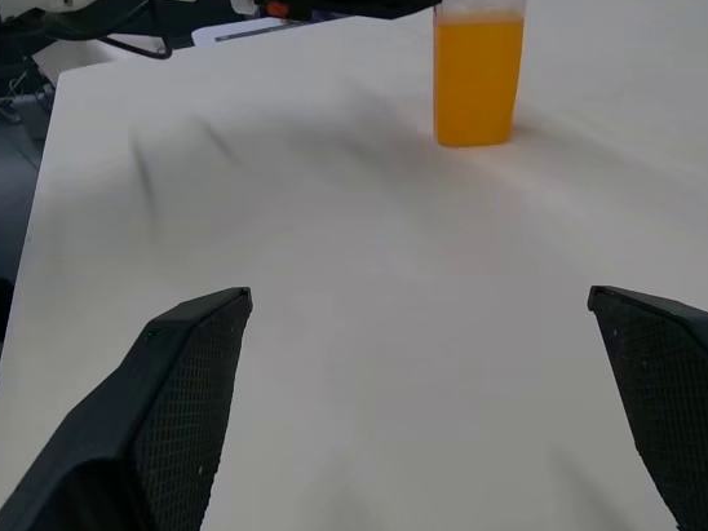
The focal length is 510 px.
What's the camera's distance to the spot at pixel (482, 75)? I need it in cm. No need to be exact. around 32 centimetres
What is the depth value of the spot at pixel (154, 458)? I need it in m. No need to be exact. around 0.06 metres
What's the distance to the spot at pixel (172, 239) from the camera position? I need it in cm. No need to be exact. around 30 centimetres
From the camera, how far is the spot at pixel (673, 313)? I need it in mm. around 76 millimetres
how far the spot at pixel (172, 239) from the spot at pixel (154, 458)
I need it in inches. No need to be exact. around 10 inches
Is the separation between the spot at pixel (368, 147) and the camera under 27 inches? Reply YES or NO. YES
